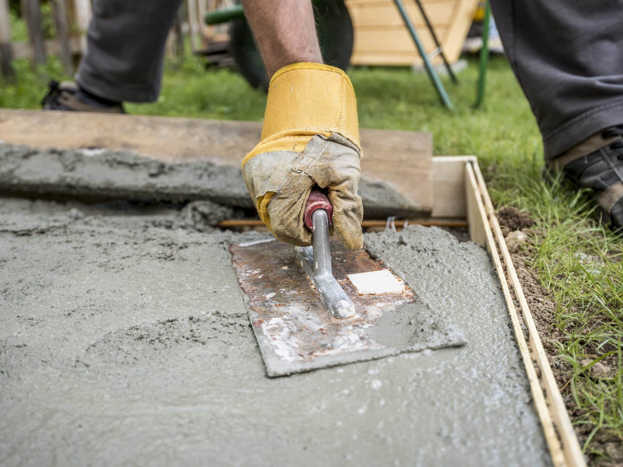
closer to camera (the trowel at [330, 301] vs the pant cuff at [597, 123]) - the trowel
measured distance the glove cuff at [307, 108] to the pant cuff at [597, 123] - 43.6 centimeters
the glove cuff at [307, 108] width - 12.4 centimeters
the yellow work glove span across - 12.1 centimeters
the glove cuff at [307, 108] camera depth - 75.8 centimeters
